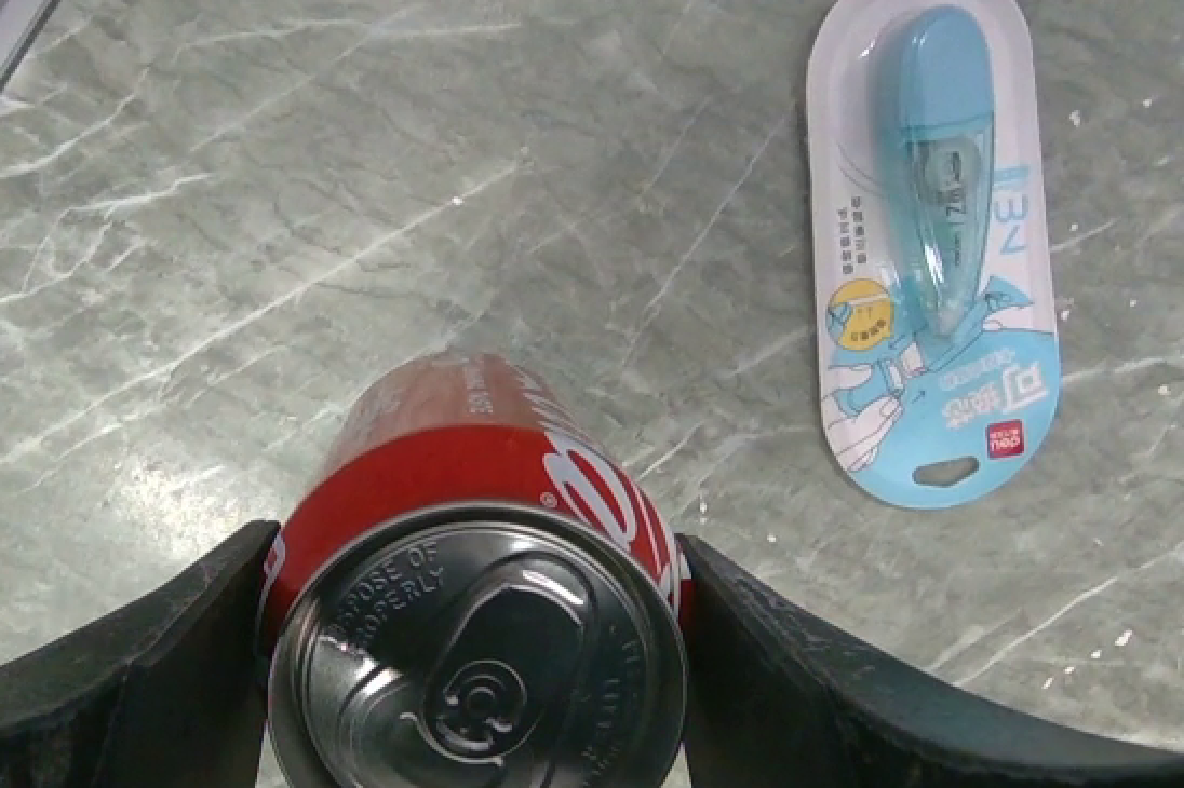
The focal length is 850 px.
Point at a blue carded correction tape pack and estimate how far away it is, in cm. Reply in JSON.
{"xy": [927, 188], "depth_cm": 24.6}
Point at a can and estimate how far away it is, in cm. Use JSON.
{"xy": [476, 586], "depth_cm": 10.3}
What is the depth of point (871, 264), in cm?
26.4
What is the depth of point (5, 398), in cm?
26.3
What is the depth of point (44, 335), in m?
0.260
